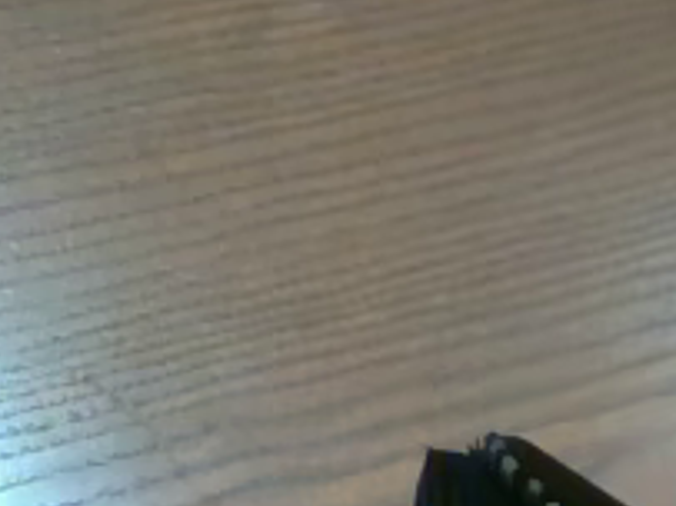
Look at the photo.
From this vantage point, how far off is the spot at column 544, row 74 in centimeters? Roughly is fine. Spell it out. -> Twenty-seven centimetres
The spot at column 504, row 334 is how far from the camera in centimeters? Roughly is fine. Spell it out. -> Twenty-eight centimetres
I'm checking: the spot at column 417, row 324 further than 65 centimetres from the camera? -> Nope
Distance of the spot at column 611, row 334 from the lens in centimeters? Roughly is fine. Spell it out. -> Thirty centimetres
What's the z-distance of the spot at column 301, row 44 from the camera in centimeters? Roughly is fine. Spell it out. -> Twenty-three centimetres
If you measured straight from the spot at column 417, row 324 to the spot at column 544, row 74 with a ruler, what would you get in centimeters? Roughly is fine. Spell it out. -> Six centimetres
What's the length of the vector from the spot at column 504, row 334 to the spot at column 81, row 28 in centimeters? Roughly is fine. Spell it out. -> Thirteen centimetres
